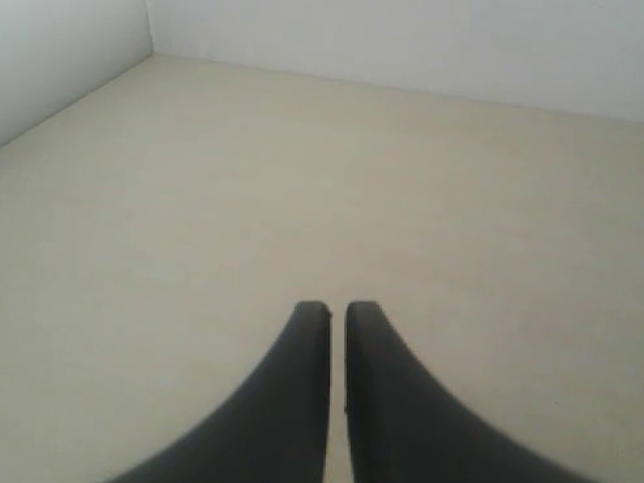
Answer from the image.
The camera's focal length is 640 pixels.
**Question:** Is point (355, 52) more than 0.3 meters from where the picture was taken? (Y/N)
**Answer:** Y

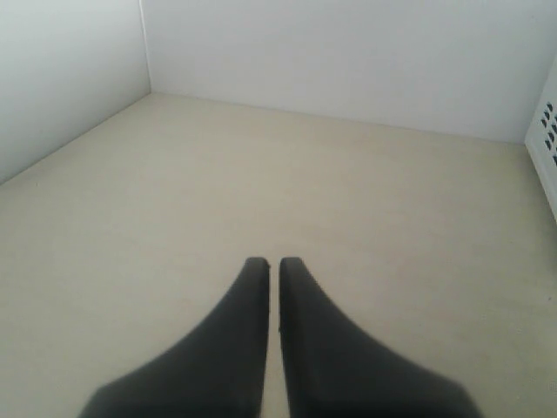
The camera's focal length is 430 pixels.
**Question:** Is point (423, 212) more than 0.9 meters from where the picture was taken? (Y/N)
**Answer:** N

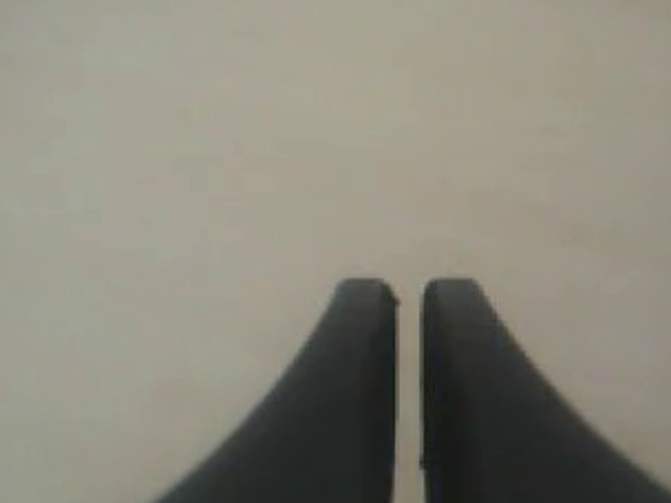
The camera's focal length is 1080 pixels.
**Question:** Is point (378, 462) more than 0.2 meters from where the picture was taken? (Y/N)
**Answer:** N

